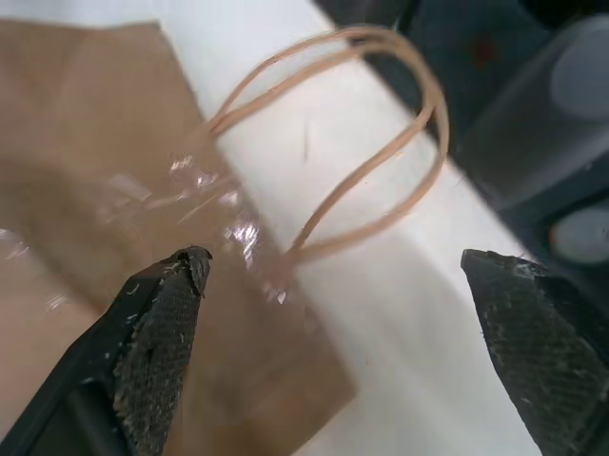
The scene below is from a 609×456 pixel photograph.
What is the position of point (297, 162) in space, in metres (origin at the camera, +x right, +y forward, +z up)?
(-0.004, 0.164, 0.029)

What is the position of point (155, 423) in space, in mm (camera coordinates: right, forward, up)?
(-29, 70, -36)

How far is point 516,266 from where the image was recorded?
0.273 feet

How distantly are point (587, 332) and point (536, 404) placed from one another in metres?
0.020

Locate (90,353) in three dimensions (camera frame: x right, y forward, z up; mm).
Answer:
(-35, 61, -20)

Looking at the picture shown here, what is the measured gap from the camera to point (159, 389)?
2.83 inches

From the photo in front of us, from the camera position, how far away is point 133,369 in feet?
0.207

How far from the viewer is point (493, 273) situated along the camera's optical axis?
88 mm

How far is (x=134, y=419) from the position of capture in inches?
2.49

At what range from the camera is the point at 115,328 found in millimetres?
65

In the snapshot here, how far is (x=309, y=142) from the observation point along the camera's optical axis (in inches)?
6.57

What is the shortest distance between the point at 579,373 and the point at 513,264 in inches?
1.08

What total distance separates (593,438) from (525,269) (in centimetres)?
3.2

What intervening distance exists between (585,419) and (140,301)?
0.261ft

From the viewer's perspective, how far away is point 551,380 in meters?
0.068

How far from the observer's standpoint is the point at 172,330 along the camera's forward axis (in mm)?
78

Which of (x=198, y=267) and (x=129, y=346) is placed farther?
(x=198, y=267)

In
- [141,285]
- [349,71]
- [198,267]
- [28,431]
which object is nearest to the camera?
[28,431]

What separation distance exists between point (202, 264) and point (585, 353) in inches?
3.35

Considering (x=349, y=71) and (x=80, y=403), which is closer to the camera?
(x=80, y=403)

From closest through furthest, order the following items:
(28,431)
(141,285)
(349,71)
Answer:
(28,431), (141,285), (349,71)

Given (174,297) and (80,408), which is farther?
(174,297)

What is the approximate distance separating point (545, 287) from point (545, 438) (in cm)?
2.9
